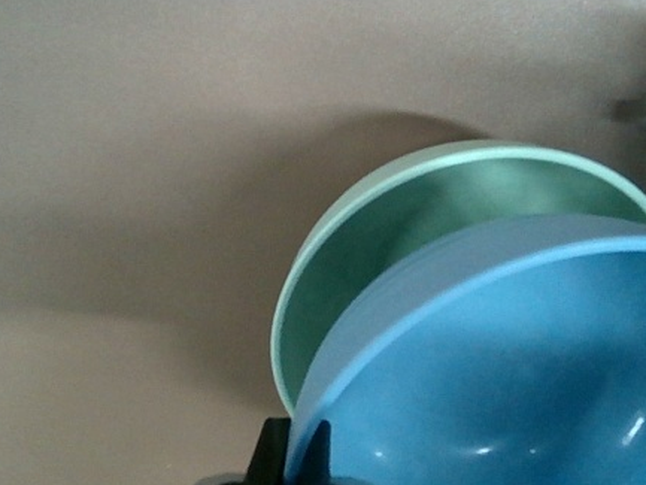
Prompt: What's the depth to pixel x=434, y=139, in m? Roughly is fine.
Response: About 0.21 m

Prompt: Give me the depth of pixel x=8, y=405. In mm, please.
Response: About 254 mm

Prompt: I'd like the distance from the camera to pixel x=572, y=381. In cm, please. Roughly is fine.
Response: About 17 cm

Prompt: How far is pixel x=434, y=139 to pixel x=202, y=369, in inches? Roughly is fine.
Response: About 5 in

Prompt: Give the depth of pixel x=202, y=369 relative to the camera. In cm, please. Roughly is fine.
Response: About 25 cm

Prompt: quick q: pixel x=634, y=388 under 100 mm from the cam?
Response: No

